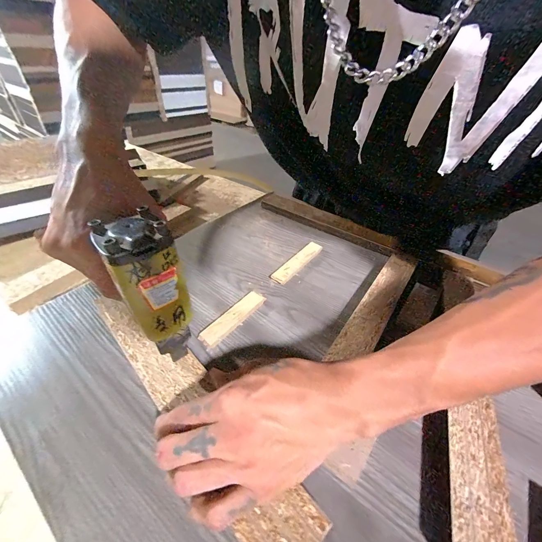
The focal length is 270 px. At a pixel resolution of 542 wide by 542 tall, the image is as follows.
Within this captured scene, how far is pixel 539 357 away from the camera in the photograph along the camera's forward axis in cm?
16.8

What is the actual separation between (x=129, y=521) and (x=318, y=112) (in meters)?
0.345

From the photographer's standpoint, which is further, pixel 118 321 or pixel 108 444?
pixel 118 321

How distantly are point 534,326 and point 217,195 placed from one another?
585 millimetres

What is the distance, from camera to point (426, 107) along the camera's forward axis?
17.8cm

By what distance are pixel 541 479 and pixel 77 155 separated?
436 millimetres

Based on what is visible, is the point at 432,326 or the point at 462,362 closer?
the point at 462,362

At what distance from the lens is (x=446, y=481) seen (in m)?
0.195

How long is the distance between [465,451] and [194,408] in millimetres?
208

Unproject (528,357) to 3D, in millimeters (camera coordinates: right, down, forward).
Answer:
(162, 55, 170)

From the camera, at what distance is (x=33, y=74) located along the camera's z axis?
113.5 centimetres

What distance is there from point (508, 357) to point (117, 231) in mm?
264

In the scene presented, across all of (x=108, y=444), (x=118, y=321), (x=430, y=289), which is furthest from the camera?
(x=430, y=289)

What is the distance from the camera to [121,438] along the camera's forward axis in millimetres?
227

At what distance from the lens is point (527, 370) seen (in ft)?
0.558

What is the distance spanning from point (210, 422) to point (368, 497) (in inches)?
5.35

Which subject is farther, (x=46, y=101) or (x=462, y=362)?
(x=46, y=101)

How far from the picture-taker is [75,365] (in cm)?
27.7

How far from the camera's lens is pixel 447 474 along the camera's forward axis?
197 mm

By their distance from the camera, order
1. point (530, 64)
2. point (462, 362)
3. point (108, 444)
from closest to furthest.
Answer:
point (530, 64) → point (462, 362) → point (108, 444)

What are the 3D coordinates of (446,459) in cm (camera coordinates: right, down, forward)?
(13.3, 14.3, 20.4)

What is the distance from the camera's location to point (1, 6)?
1.006 meters

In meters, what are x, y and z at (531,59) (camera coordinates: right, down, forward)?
(0.132, -0.107, 0.136)
